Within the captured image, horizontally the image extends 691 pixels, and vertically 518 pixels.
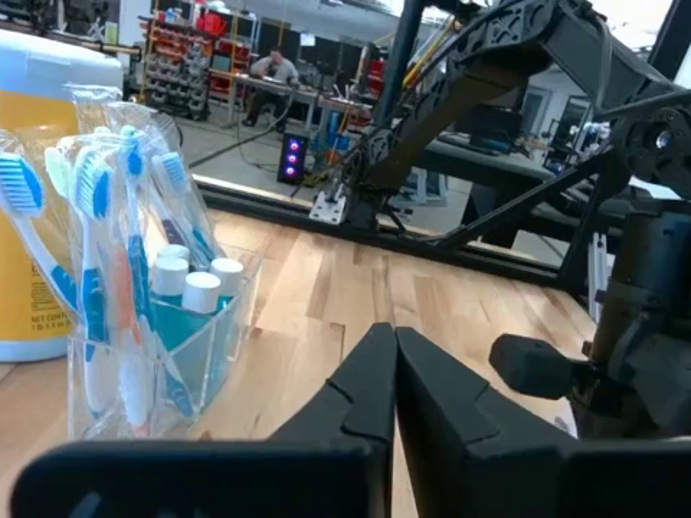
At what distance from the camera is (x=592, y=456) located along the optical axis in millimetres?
35

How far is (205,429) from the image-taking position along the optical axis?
278 mm

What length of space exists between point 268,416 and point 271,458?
28.1cm

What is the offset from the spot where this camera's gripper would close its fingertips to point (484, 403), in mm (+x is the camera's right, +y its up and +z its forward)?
(9, -1, -41)

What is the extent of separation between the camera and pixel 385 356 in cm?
8.7

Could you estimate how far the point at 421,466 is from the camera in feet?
0.260

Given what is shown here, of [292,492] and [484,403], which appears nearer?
[292,492]

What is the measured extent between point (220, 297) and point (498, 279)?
1.334 feet

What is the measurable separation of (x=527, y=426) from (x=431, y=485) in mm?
22

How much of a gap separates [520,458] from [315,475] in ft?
0.071

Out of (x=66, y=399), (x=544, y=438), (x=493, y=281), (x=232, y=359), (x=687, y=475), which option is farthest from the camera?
(x=493, y=281)

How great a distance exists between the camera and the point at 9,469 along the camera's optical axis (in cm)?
22.9

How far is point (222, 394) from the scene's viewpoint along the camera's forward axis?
0.306 metres

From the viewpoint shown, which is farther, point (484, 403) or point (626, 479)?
point (484, 403)

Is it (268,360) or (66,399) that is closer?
(66,399)

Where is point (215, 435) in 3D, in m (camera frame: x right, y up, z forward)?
(-0.078, -0.105, 0.277)

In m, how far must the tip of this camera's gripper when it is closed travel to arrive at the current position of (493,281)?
0.510

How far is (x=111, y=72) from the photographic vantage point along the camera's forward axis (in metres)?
0.295

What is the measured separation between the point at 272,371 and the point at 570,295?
18.31 inches

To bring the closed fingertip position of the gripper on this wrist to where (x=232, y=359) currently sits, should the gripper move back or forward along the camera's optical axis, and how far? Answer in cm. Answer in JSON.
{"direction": "forward", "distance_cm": 21.7}

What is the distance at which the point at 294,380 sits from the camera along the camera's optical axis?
33.3 cm

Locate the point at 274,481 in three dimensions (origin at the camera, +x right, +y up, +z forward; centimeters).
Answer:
(-0.5, -1.7, 3.5)

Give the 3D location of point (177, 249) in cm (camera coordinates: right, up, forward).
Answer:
(-10.9, 0.6, 30.4)

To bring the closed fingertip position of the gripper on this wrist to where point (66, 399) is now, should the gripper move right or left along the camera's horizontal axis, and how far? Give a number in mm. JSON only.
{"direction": "left", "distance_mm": 175}

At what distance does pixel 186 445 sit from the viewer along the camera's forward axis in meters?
0.036

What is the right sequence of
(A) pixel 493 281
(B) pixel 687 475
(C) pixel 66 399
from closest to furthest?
(B) pixel 687 475, (C) pixel 66 399, (A) pixel 493 281

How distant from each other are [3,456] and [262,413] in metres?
0.136
